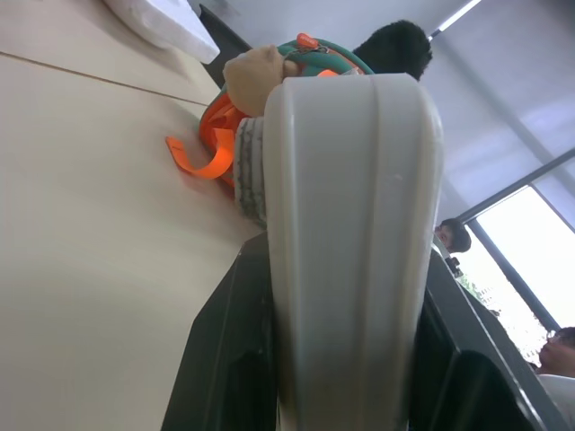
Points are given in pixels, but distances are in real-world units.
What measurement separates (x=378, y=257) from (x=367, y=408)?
28mm

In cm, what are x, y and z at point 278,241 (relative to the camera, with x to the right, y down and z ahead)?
(-0.2, 0.4, 5.8)

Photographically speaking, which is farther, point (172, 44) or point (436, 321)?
point (172, 44)

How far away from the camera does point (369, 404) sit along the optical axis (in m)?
0.061

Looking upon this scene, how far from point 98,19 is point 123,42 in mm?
30

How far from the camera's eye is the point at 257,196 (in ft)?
0.205

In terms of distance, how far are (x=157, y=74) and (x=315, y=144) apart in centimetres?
39.2

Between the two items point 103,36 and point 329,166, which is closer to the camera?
point 329,166

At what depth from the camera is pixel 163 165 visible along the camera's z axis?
0.298 m

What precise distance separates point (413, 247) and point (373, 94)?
0.084ft

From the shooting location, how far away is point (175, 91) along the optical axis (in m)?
0.397

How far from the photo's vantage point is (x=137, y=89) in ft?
1.102

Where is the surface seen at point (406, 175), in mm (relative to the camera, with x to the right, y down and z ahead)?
(19, -6, 55)

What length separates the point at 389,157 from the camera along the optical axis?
5.5cm

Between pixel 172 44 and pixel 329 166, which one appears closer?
pixel 329 166

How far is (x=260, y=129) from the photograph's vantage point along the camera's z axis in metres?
0.064

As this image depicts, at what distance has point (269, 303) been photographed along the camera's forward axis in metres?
0.061

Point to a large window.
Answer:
[526, 261]
